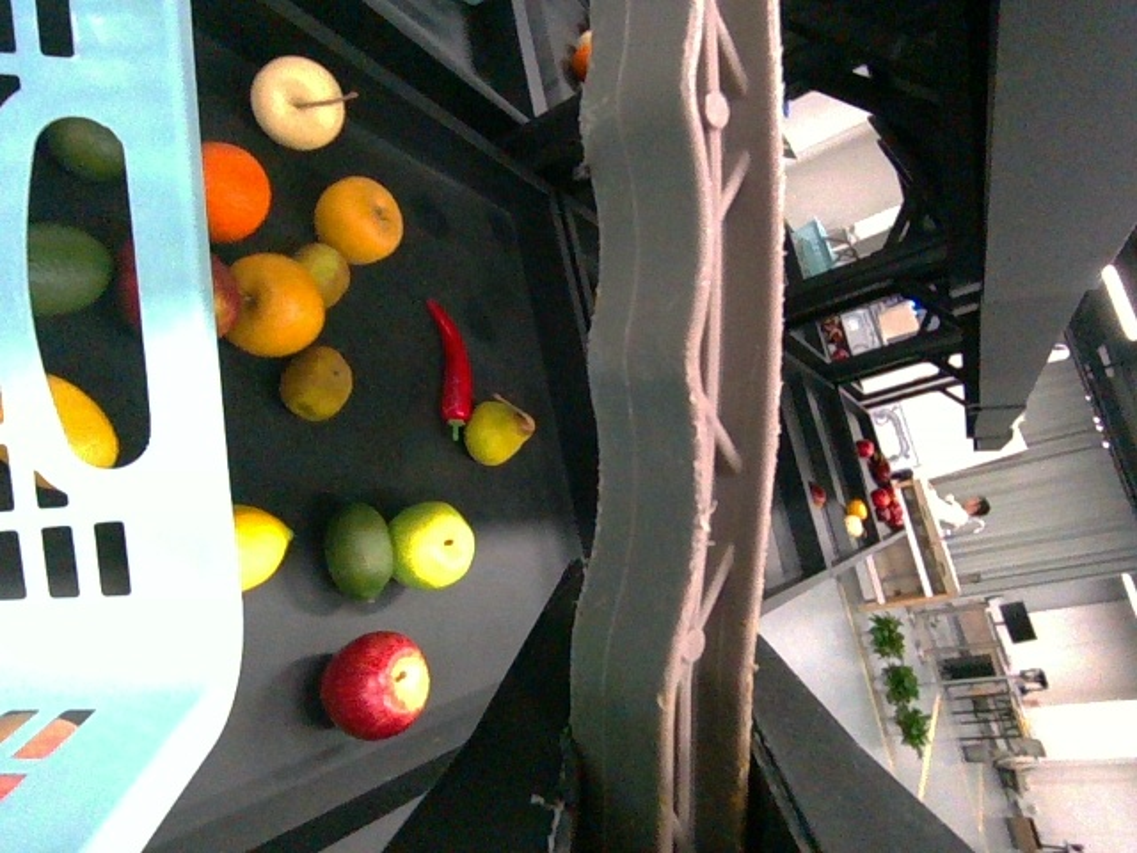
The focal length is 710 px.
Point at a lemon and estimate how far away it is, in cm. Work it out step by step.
Location: (258, 546)
Opposite edges: (260, 508), (268, 579)
Size in the image = sqrt((268 - 260)**2 + (579 - 508)**2) = 71 px
Physical size ~ 4.8 cm
Depth = focal length * physical size / size in the image = 710 * 4.8 / 71 = 48.0 cm
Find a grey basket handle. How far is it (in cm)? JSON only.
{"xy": [174, 334], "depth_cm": 21.6}
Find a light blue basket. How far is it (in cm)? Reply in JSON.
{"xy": [178, 480], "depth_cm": 22.6}
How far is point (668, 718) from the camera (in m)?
0.061
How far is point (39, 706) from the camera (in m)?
0.218
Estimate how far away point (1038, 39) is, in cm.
31.9
